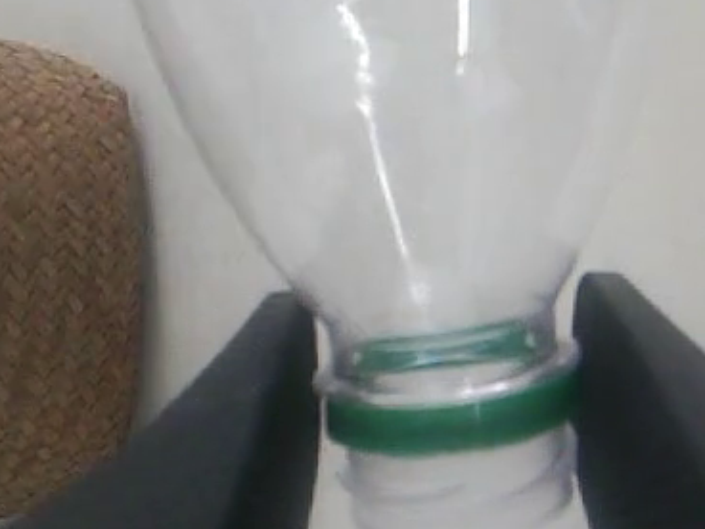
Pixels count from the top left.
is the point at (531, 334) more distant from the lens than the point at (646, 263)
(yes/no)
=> No.
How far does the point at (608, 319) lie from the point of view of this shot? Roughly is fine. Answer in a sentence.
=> Along the camera's viewing axis, the point at (608, 319) is 11 centimeters out.
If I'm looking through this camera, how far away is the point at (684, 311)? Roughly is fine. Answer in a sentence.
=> From the lens, the point at (684, 311) is about 26 centimeters away.
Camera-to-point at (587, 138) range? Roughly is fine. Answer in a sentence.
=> The distance between the lens and the point at (587, 138) is 28 centimeters.
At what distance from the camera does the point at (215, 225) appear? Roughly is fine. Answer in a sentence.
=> The point at (215, 225) appears at a camera distance of 37 centimeters.
